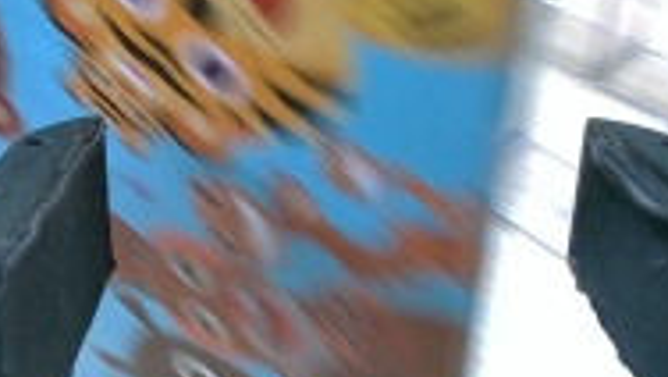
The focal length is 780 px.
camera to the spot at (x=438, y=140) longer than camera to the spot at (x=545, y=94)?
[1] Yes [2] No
2
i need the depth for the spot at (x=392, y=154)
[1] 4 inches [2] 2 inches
1
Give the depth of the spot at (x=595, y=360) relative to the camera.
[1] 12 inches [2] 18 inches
1
